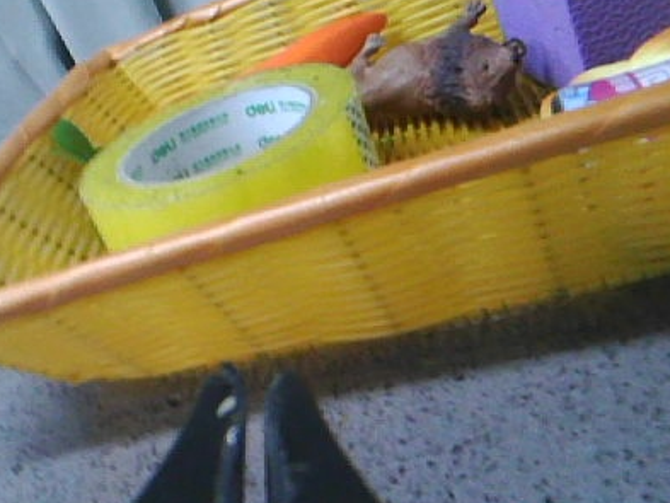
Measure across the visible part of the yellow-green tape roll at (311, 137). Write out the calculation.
Actual size ≈ 10.5 cm
Edge pixels: (82, 200), (359, 106)
Apparent size = √((359 - 82)² + (200 - 106)²) = 293 px
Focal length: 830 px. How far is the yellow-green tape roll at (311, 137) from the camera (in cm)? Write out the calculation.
Distance = focal length × actual size / apparent size = 830 × 10.5 / 293 = 29.7 cm
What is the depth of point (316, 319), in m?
0.248
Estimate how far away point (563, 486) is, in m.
0.193
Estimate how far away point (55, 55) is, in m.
0.644
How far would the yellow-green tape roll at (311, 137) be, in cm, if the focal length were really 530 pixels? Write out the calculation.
Distance = focal length × actual size / apparent size = 530 × 10.5 / 293 = 19.0 cm
